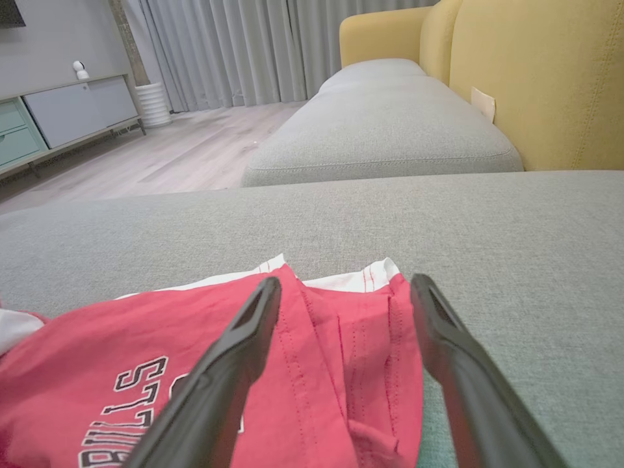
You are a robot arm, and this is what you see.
Is the spot at (551, 364) or is the pale wooden floor at pixel (184, 156) the farther one from the camera?
Answer: The pale wooden floor at pixel (184, 156).
Find which of the spot at (345, 73) and the spot at (305, 47) lies farther from the camera.
Answer: The spot at (305, 47).
How far does the camera sit from the spot at (21, 61)? No need to be exact.
Answer: 2.4 m.
Work out how far the spot at (222, 73) is from the camera's viewpoint. No need to be exact.
Answer: 3.8 m.
